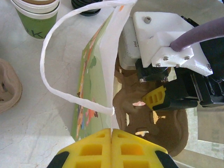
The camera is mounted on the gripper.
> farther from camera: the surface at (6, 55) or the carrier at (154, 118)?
surface at (6, 55)
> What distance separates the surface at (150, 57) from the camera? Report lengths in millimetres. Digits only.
97
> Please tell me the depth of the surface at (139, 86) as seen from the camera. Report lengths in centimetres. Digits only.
20.7
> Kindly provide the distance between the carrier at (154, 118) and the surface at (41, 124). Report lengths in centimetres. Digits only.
23.7
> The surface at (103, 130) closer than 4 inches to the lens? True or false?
true
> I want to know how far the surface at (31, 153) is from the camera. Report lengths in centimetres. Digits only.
27.7
